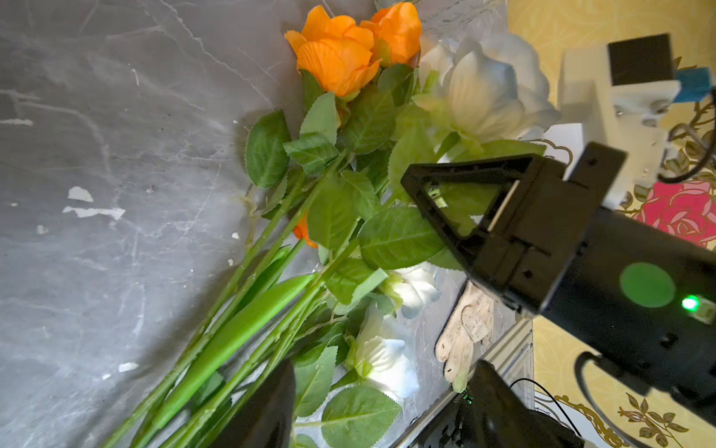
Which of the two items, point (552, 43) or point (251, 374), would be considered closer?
point (251, 374)

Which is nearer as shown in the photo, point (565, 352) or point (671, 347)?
point (671, 347)

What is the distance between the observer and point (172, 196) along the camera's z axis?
0.188 m

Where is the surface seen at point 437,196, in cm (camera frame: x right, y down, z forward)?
(4.7, -1.5, 16.3)

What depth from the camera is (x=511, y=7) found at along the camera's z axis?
569 millimetres

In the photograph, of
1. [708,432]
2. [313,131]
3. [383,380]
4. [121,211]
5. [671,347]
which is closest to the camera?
[671,347]

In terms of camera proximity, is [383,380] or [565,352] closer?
[383,380]

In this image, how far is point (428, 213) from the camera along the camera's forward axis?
15.3cm

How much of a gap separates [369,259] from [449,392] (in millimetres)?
323

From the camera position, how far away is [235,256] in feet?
0.703

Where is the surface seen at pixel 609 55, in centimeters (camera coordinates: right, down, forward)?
(13.0, -8.1, 13.4)

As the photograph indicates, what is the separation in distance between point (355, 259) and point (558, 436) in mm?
342

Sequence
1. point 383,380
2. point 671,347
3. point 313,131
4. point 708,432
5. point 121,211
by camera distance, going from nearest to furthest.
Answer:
1. point 671,347
2. point 121,211
3. point 313,131
4. point 383,380
5. point 708,432

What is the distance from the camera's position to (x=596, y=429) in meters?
0.553

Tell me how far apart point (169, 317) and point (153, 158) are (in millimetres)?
93

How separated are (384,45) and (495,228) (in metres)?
0.209

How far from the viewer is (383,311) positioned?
268 mm

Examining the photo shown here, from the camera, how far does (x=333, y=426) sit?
22.2 centimetres

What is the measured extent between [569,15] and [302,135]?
61.2 cm

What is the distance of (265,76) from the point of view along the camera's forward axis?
0.732 feet

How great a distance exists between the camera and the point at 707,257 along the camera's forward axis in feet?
0.302

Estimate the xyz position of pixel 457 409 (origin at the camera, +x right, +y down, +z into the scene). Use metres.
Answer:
(0.141, 0.244, 0.399)

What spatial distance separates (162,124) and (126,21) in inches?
2.14
